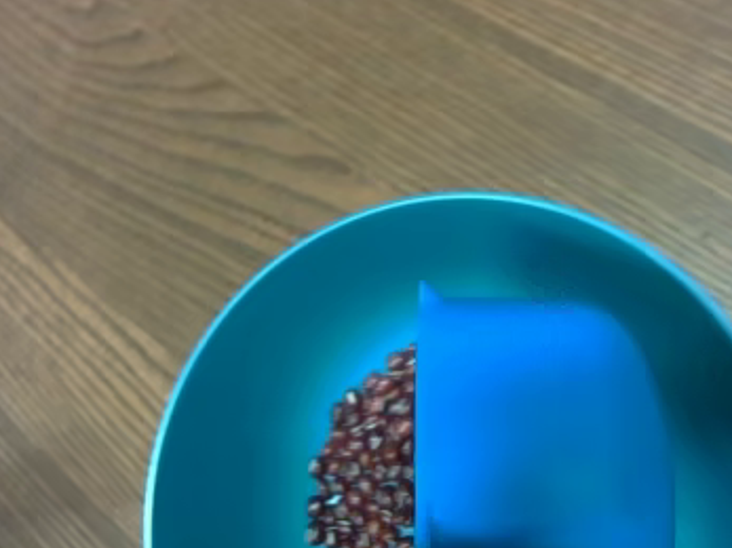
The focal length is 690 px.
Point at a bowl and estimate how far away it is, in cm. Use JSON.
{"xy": [313, 323], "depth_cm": 21.7}
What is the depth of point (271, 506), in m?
0.23
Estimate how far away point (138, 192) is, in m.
0.33
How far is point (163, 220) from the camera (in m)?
0.33
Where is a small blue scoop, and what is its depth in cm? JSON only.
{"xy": [543, 462], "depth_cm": 11.6}
